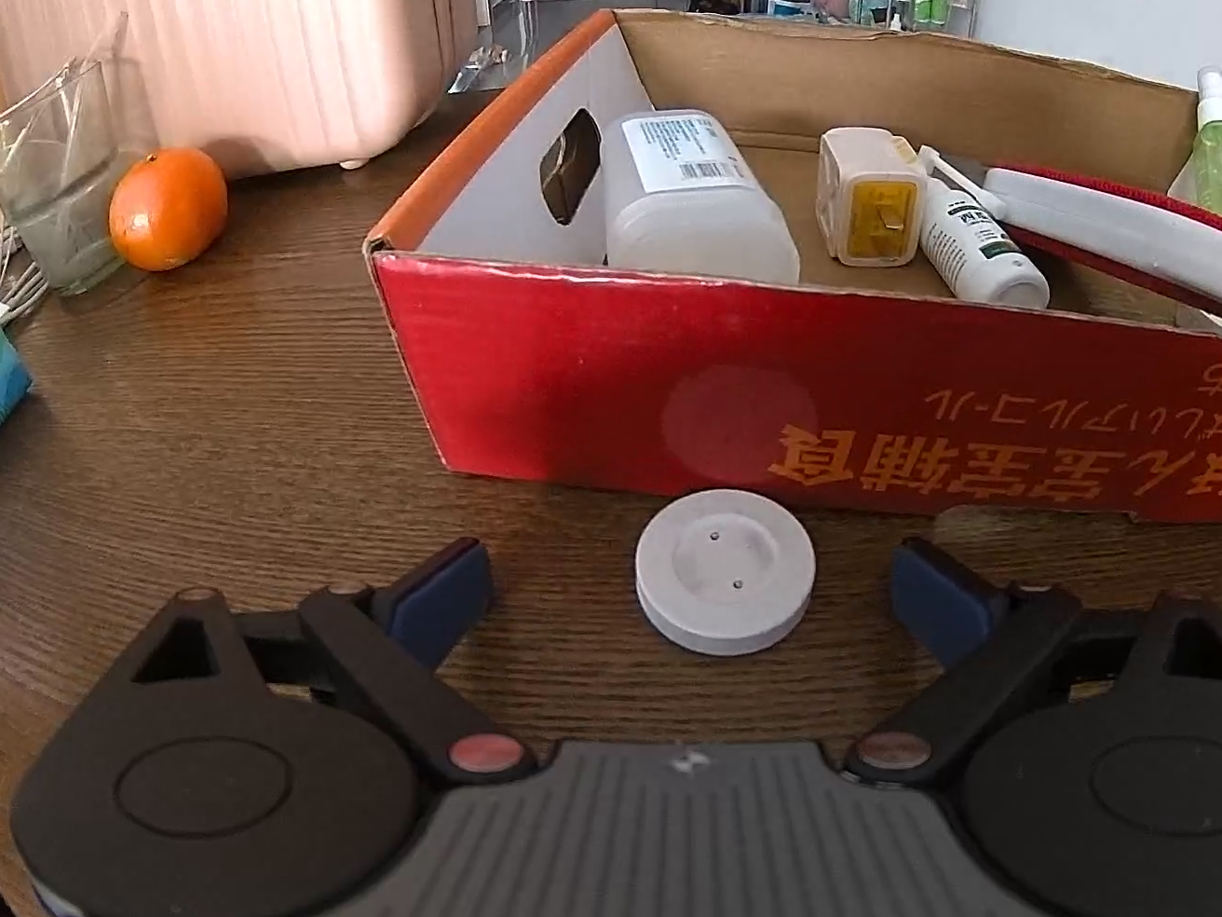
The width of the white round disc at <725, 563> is 3.9 cm.
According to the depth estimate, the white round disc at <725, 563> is 15.0 cm from the camera.
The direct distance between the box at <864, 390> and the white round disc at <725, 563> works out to 4.9 cm.
